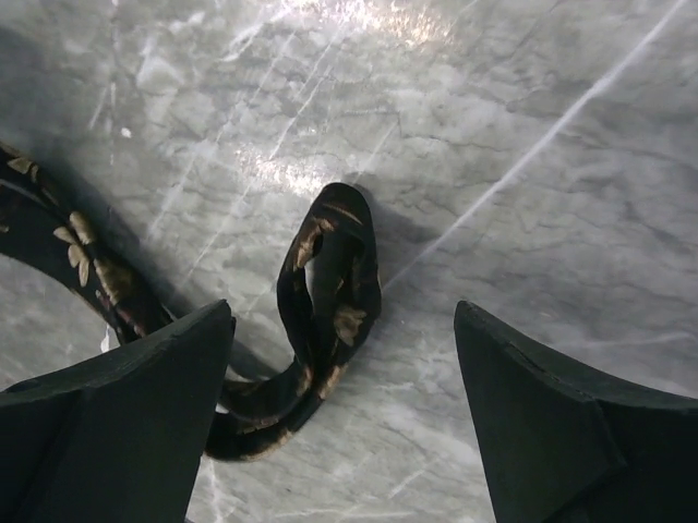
- Euclidean the point at column 568, row 45–the point at column 577, row 207 (cm): 5
- depth at the point at column 397, row 270 (cm): 18
- closer: the point at column 568, row 45 or the point at column 395, row 300: point at column 568, row 45
- Euclidean distance the point at column 312, row 191 to the point at column 69, row 462 (cm): 13
- viewer distance to the point at column 15, row 321 (cm): 29
- the point at column 577, row 207 depth (cm): 15
- the point at column 312, row 191 depth estimate (cm): 18
